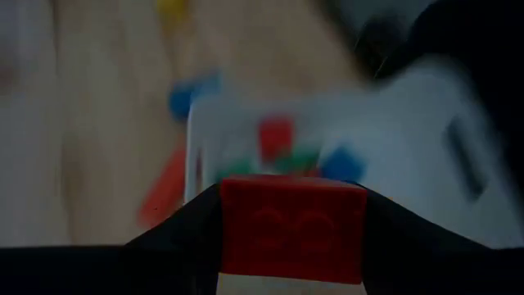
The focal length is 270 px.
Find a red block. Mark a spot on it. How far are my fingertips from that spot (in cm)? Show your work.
Where the fingertips would meet: at (288, 196), depth ≈ 11.0 cm
Red block: at (293, 216), depth ≈ 8.5 cm
Ahead = object depth - fingertip depth = 8.5 - 11.0 = -2.5 cm
Right of the fingertips ≈ -0.1 cm
Down from the fingertips ≈ 0.2 cm
Distance = √(ahead² + right² + down²) = √((-2.5)² + (-0.1)² + 0.2²) = 2.5 cm
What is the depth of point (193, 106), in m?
0.270
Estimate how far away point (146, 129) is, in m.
0.276
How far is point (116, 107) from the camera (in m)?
0.288
